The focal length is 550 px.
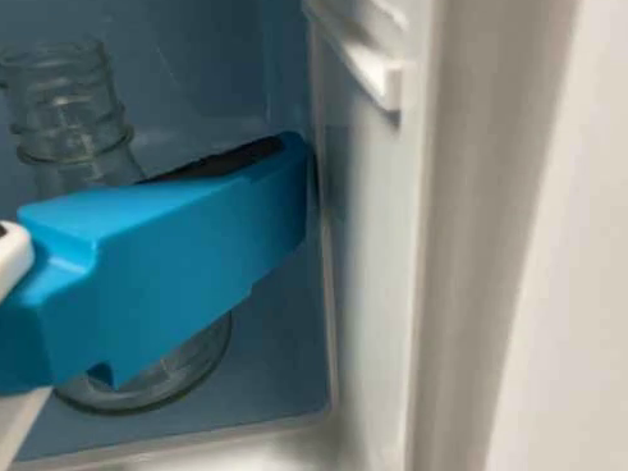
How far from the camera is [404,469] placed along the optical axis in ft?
0.383

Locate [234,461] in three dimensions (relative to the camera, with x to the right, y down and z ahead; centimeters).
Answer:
(-2.9, 8.4, 20.5)

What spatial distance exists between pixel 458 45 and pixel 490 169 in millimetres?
17

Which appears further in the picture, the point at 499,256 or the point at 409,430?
the point at 409,430

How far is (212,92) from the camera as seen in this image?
0.286 metres

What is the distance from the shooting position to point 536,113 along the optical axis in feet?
0.231

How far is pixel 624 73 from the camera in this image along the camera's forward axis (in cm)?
6.1

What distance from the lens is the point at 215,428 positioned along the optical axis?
0.710 ft

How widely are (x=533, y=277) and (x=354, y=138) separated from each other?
0.162 ft

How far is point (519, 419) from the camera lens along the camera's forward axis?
3.71 inches

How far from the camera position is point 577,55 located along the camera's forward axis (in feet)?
0.204

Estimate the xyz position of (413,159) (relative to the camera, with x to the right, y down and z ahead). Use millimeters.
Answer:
(14, -11, 79)

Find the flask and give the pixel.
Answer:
(60,118)

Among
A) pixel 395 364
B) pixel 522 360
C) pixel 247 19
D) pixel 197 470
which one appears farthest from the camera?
pixel 247 19

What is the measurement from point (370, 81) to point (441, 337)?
0.143ft

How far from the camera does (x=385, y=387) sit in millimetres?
123

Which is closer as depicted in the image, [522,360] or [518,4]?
[518,4]

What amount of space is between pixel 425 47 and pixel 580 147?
0.022 m
